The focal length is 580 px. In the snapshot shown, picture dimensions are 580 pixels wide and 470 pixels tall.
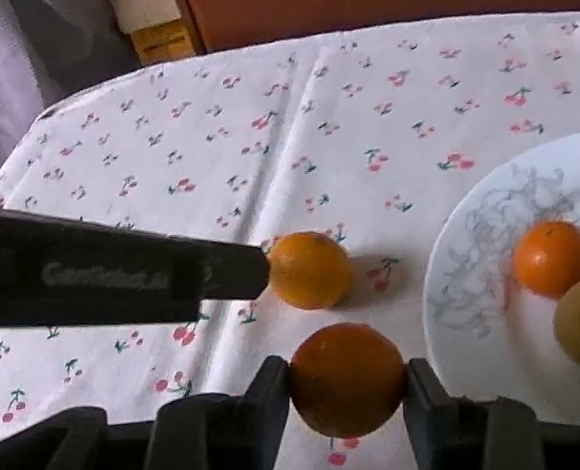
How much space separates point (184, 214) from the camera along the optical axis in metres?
0.319

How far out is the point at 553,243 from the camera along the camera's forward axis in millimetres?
198

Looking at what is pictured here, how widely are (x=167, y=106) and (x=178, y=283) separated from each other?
32.6cm

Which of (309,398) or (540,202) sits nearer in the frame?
(309,398)

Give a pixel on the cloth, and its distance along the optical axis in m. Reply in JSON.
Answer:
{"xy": [430, 81], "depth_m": 0.347}

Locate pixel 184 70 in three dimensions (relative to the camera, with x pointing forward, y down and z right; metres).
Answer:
(0.445, -0.128, -0.084)

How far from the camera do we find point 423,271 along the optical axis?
0.245m

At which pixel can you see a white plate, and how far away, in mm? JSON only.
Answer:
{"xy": [453, 272], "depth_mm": 222}

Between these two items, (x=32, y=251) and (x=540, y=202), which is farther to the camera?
(x=540, y=202)

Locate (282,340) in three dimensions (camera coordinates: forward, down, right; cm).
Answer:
(23.8, 4.3, -0.3)

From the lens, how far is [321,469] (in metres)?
0.192

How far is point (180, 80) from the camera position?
0.438m

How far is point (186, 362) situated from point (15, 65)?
471 millimetres

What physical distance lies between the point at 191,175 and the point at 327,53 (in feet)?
0.453

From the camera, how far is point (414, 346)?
21.8 centimetres

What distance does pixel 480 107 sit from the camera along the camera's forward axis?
316 millimetres

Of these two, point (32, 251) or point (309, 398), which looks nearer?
point (32, 251)

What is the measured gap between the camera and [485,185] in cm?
25.1

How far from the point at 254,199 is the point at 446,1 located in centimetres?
21.2
